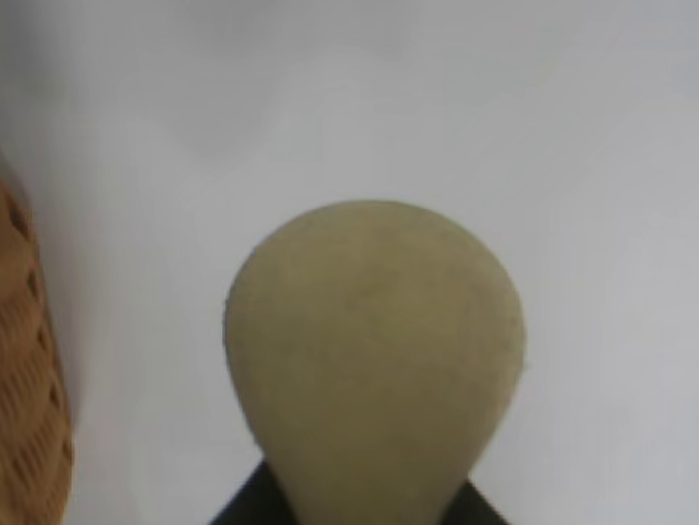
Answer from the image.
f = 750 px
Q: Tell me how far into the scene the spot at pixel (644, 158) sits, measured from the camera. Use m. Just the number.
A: 0.239
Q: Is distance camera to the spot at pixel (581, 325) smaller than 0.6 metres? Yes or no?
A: yes
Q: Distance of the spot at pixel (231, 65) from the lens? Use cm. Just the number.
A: 23.9
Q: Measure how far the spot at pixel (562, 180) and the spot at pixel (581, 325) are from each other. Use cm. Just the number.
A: 5.1
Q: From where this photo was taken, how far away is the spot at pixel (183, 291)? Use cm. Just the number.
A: 26.4
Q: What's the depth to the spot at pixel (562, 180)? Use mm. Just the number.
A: 243
